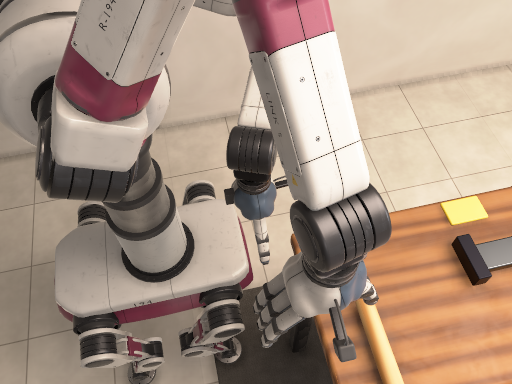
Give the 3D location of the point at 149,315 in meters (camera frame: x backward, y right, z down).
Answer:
(-1.253, -0.286, 0.332)

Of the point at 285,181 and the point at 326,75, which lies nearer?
the point at 326,75

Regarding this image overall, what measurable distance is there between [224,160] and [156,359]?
100.8 centimetres

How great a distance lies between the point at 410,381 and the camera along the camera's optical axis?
33.76 inches

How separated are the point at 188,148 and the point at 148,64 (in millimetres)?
1744

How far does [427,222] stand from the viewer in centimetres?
104.1

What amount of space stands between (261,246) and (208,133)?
1435mm

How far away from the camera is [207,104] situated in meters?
2.189

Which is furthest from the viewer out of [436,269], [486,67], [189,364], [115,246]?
[486,67]

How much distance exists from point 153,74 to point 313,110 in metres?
0.193

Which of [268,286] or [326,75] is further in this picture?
[268,286]

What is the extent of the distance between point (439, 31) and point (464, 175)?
67.4 centimetres

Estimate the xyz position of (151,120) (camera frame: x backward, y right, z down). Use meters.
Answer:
(-0.653, -0.146, -0.100)

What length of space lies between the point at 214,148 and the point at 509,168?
132.7 centimetres

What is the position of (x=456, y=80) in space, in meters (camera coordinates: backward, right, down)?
(-2.386, 1.025, -0.570)

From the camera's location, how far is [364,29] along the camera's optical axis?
2034 millimetres

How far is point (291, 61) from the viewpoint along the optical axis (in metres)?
0.349

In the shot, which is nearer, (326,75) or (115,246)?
(326,75)

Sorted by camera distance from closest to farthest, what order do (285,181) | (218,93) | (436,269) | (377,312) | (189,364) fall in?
(285,181), (377,312), (436,269), (189,364), (218,93)

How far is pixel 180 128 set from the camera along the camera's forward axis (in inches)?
88.52

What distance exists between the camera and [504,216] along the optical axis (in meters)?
1.045

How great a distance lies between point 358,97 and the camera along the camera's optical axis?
2336mm

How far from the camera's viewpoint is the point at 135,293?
1.202 m
